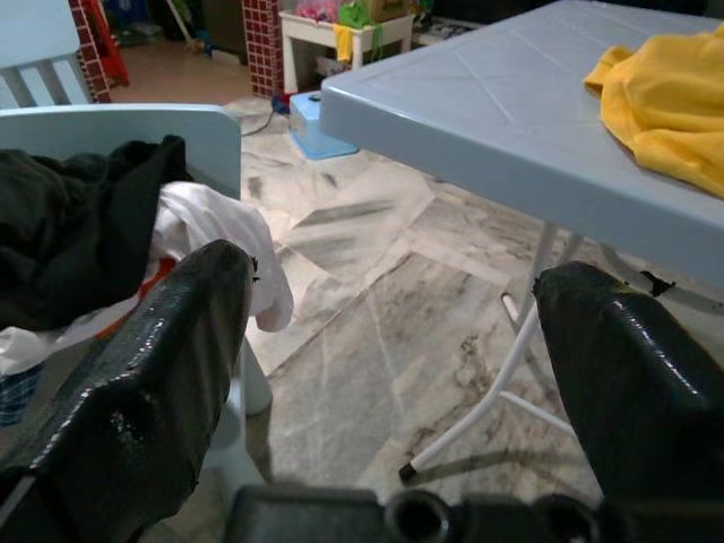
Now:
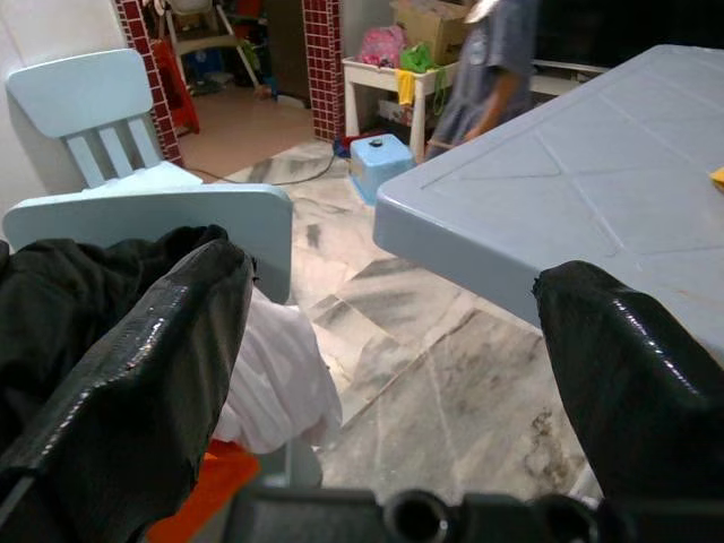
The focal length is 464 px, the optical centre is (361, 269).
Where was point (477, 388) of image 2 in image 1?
[413, 318]
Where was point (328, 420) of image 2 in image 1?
[281, 304]
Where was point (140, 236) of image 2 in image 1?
[93, 151]
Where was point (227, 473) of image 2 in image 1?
hidden
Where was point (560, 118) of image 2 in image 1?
[476, 43]
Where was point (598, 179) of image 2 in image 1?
[501, 82]
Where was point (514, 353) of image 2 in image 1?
[446, 288]
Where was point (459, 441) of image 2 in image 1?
[397, 362]
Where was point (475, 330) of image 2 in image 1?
[411, 270]
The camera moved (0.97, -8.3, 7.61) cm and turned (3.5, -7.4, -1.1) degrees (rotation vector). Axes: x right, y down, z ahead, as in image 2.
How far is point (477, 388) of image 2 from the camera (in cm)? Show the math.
Same point in image 1: (413, 318)
Lens distortion: small
Corrected for the turn = (413, 318) rotated by (-3.5, 7.4, 1.1) degrees = (474, 350)
Parallax in y = 350 - 388 = -38 px
Pixels from centre = 350 - 269 = 81 px
Depth = (focal length · move down - pixels from centre · move ahead) / parallax = (464 · (-8.3) - 81 · 7.61) / (-38) = (-3851.2 - 616.41) / (-38) = -4467.61 / (-38) = 117.6 cm
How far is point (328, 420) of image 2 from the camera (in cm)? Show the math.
Same point in image 1: (281, 304)
Lens distortion: small
Corrected for the turn = (281, 304) rotated by (-3.5, 7.4, 1.1) degrees = (340, 331)
Parallax in y = 331 - 420 = -89 px
Pixels from centre = 331 - 269 = 62 px
Depth = (focal length · move down - pixels from centre · move ahead) / parallax = (464 · (-8.3) - 62 · 7.61) / (-89) = (-3851.2 - 471.82) / (-89) = -4323.02 / (-89) = 48.6 cm
